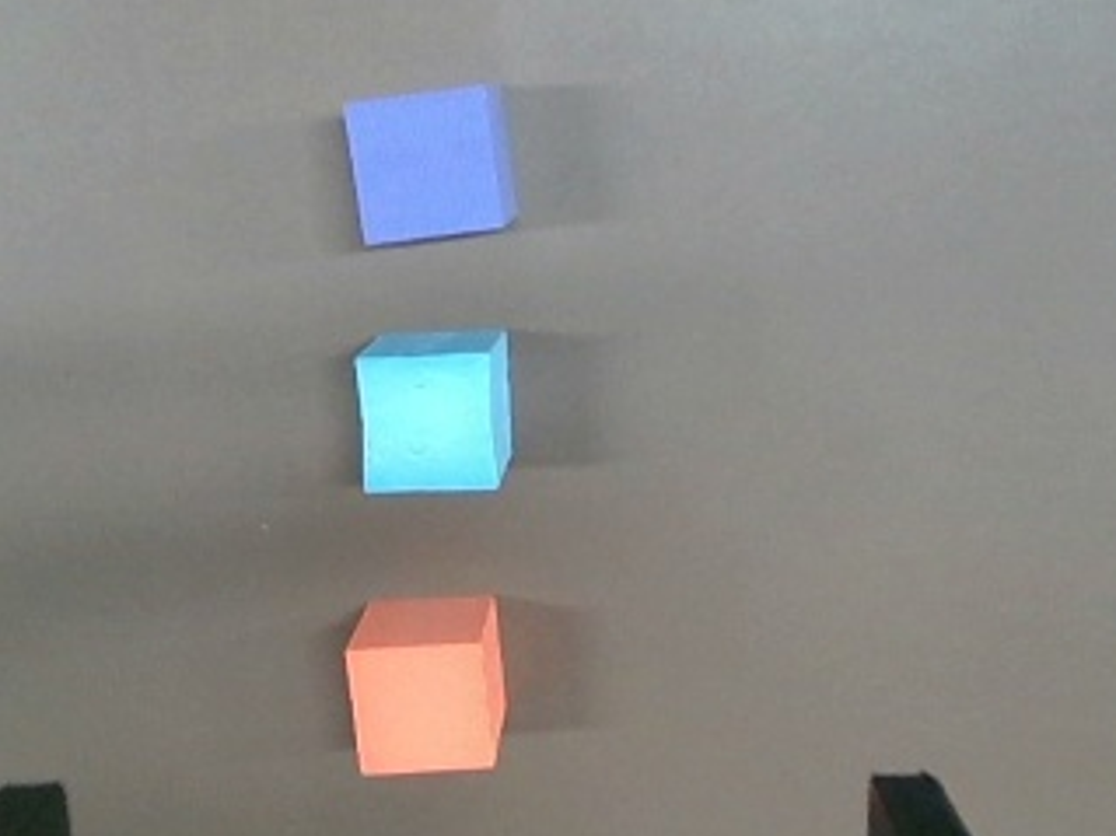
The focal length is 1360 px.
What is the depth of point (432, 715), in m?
0.61
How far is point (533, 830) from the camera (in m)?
0.68
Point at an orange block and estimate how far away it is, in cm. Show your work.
Position in the image: (425, 662)
Edges: (421, 601), (432, 772)
Size in pixels = √((432 - 421)² + (772 - 601)²) = 171 px
Real size ≈ 7.8 cm
Distance from the camera = focal length × real size / size in pixels = 1360 × 7.8 / 171 = 62.0 cm
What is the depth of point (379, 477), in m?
0.59
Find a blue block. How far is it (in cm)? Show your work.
Position in the image: (432, 390)
Edges: (362, 411), (509, 411)
Size in pixels = 509 - 362 = 147 px
Real size ≈ 6.3 cm
Distance from the camera = focal length × real size / size in pixels = 1360 × 6.3 / 147 = 58.3 cm
